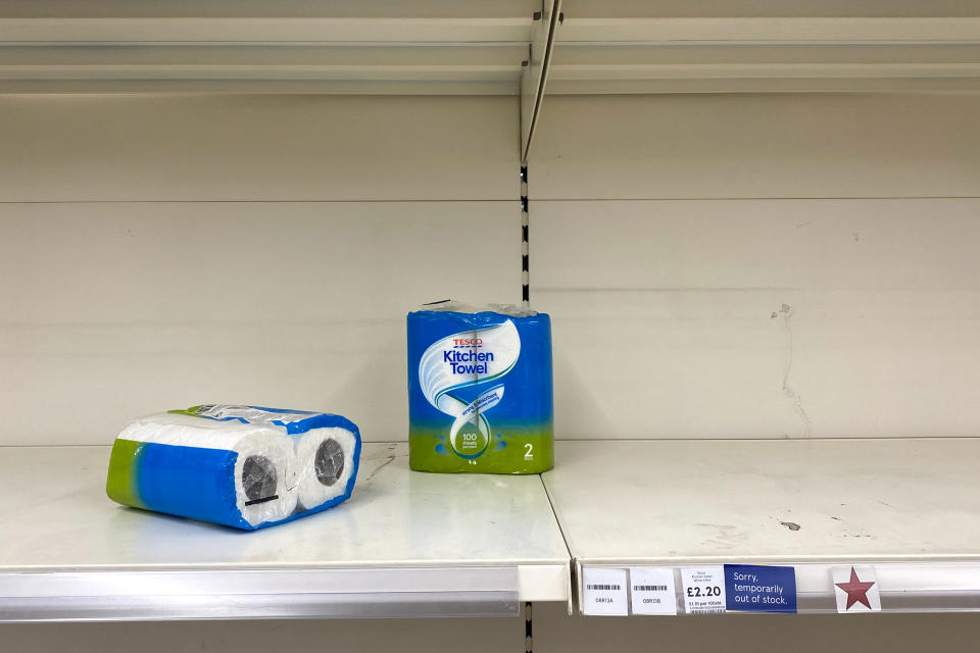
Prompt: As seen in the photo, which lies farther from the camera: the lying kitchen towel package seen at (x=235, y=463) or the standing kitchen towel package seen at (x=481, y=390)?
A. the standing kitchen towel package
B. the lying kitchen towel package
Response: A. the standing kitchen towel package

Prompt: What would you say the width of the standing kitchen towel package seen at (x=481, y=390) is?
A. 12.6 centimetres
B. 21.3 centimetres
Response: B. 21.3 centimetres

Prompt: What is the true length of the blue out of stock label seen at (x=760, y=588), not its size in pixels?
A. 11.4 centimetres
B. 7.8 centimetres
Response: B. 7.8 centimetres

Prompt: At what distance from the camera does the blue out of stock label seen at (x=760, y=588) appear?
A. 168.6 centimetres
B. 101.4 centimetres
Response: B. 101.4 centimetres

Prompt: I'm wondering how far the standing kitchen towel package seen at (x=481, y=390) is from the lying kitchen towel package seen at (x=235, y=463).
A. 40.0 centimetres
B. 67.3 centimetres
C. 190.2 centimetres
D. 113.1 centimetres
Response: A. 40.0 centimetres

